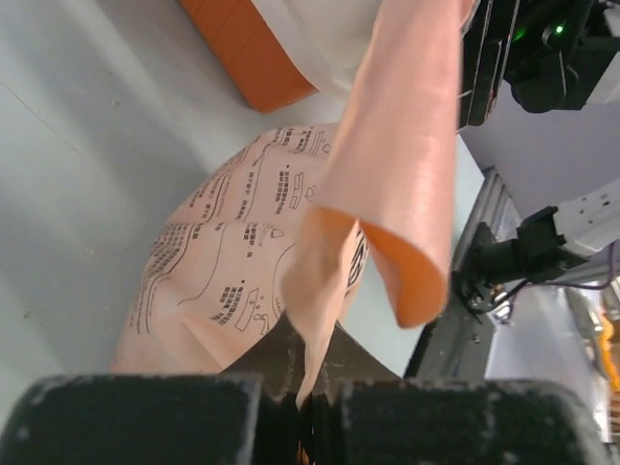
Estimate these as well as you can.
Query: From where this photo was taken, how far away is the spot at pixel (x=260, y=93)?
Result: About 15.2 inches from the camera.
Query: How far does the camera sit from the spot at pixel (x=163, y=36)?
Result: Looks like 13.8 inches.
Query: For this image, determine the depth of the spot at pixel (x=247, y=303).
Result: It's 7.3 inches away.
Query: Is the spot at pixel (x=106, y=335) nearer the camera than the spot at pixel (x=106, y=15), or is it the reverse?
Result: That's the spot at pixel (x=106, y=335).
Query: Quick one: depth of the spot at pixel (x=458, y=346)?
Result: I'd estimate 20.2 inches.
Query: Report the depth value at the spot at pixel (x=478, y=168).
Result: It's roughly 34.7 inches from the lens.
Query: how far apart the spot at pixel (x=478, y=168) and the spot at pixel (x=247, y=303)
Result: Around 32.2 inches.
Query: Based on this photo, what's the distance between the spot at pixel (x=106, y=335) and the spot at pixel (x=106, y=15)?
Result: My estimate is 9.5 inches.
